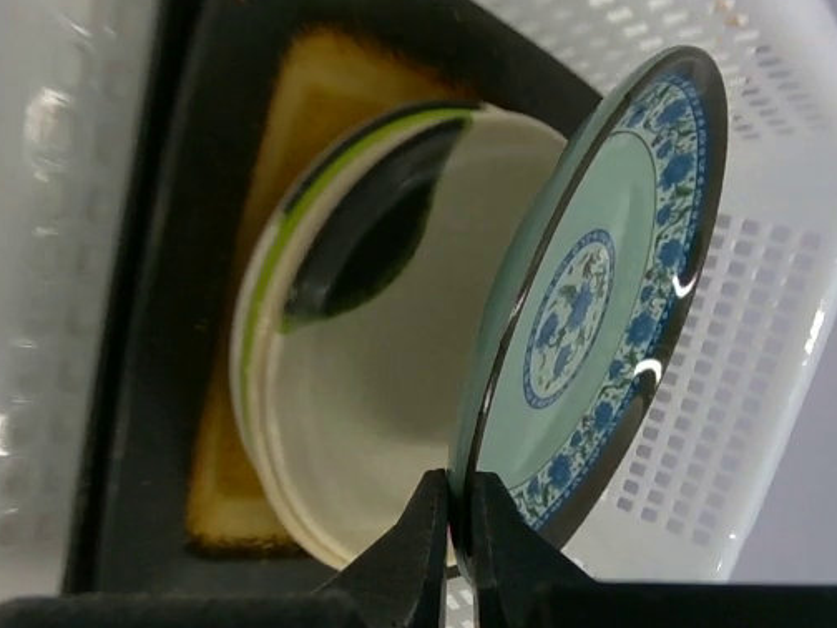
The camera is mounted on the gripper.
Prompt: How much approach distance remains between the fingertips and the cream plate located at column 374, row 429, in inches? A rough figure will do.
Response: Approx. 2 inches.

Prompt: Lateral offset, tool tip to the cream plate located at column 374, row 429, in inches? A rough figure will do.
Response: I'd say 1 inch left.

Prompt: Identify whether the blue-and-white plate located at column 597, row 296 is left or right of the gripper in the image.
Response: Right, that's it.

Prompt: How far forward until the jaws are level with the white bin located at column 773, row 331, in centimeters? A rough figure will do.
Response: Around 15 centimeters to go.

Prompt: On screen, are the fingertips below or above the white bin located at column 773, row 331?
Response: In the picture, the fingertips are below the white bin located at column 773, row 331.

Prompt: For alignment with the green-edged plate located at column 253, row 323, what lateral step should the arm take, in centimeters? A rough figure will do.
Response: It's 5 centimeters left.

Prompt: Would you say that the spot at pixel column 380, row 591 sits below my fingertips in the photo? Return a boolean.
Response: True.

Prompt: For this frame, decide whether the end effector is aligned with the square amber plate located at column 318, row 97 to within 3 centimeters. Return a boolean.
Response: False

